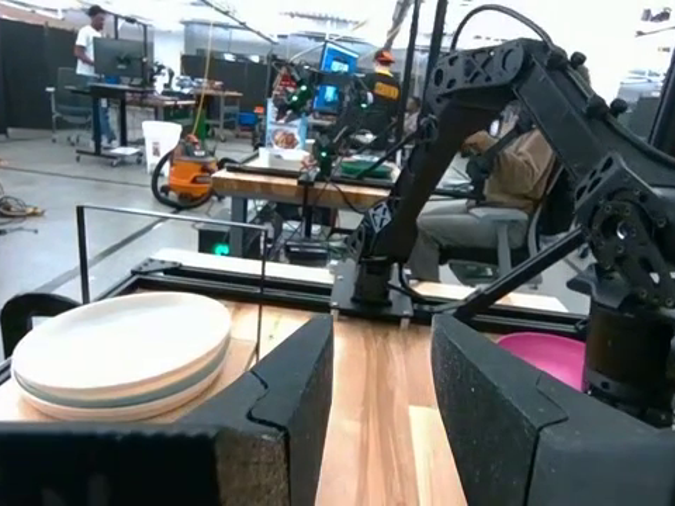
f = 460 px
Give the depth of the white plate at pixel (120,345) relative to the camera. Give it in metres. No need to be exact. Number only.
0.4
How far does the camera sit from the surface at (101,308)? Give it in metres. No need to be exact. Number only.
0.5
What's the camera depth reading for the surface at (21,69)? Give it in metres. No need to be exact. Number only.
5.0
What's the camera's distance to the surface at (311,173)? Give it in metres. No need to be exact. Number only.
1.8
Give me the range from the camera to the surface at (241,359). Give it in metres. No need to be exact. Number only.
0.5
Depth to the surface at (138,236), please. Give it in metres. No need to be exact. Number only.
3.3
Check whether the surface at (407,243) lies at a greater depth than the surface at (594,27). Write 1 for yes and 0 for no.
0
